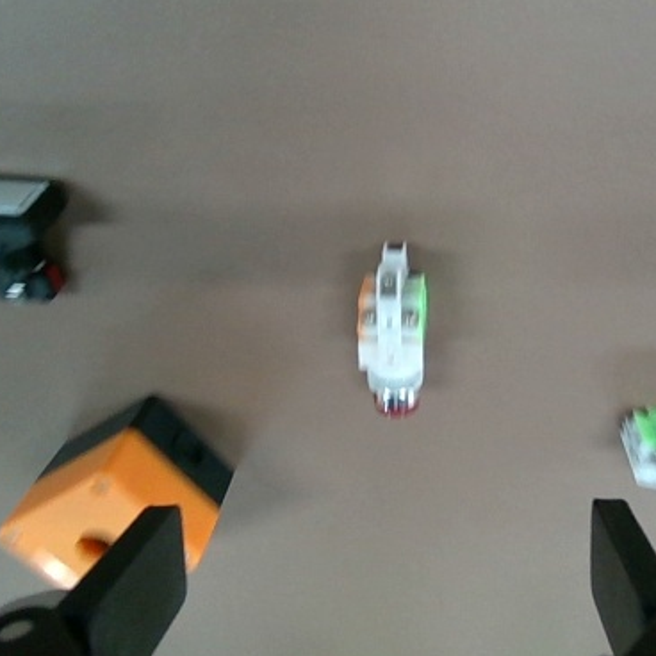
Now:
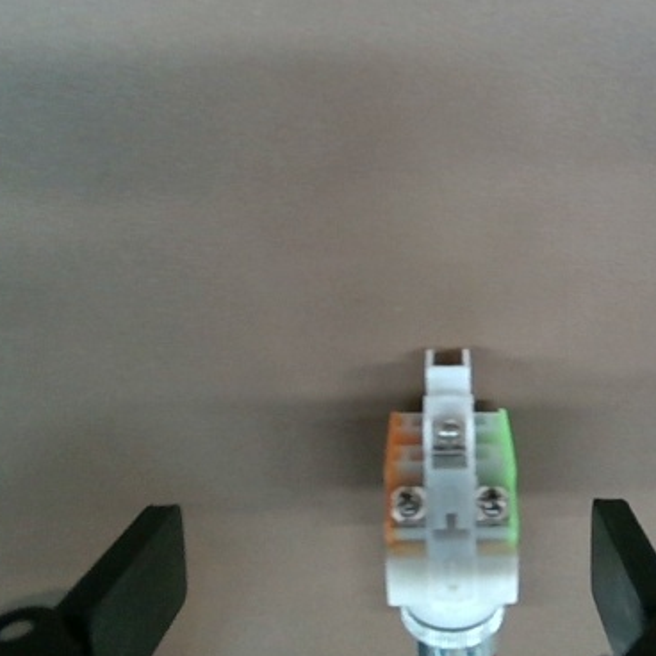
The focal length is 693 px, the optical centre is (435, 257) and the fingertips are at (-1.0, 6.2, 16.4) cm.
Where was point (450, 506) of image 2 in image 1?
[388, 318]
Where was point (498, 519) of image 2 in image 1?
[412, 326]
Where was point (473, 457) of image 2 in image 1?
[400, 292]
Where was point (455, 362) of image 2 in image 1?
[398, 247]
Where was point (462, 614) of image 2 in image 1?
[396, 374]
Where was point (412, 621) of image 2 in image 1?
[371, 376]
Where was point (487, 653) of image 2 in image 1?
[410, 399]
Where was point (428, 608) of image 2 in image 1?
[379, 370]
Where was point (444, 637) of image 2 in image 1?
[387, 386]
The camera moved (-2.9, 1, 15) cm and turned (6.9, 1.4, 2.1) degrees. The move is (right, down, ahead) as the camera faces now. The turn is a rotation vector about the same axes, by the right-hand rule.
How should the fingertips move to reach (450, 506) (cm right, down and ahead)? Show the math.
Same point in image 1: (388, 318)
Lens distortion: small
Without the rotation = (388, 318) rotated by (-6.9, -1.4, -2.1) degrees = (374, 406)
Disparity in y = 406 - 506 = -100 px
Pixels from centre = 406 - 257 = 149 px
Depth = (focal length * move down - pixels from centre * move ahead) / disparity = (693 * 1 - 149 * 15) / (-100) = (693 - 2235) / (-100) = -1542 / (-100) = 15.4 cm
Right of the camera = (x - centre x) * depth / focal length = (450 - 435) * 15.4 / 693 = 0.3 cm
Down from the camera = (y - centre y) * depth / focal length = (506 - 257) * 15.4 / 693 = 5.5 cm
From the fingertips = (right, down, depth) - fingertips = (0.3, 5.5, 15.4) - (-1.0, 6.2, 16.4) = (1.3, -0.7, -1.0) cm
Between the fingers? yes
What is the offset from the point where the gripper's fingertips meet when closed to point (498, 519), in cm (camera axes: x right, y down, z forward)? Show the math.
Same point in image 1: (412, 326)
Lens distortion: small
Without the rotation = (412, 326) rotated by (-6.9, -1.4, -2.1) degrees = (399, 413)
Disparity in y = 413 - 519 = -106 px
Pixels from centre = 413 - 257 = 156 px
Depth = (focal length * move down - pixels from centre * move ahead) / disparity = (693 * 1 - 156 * 15) / (-106) = (693 - 2340) / (-106) = -1647 / (-106) = 15.5 cm
Right of the camera = (x - centre x) * depth / focal length = (498 - 435) * 15.5 / 693 = 1.4 cm
Down from the camera = (y - centre y) * depth / focal length = (519 - 257) * 15.5 / 693 = 5.9 cm
From the fingertips = (right, down, depth) - fingertips = (1.4, 5.9, 15.5) - (-1.0, 6.2, 16.4) = (2.4, -0.3, -0.9) cm
Between the fingers? maybe
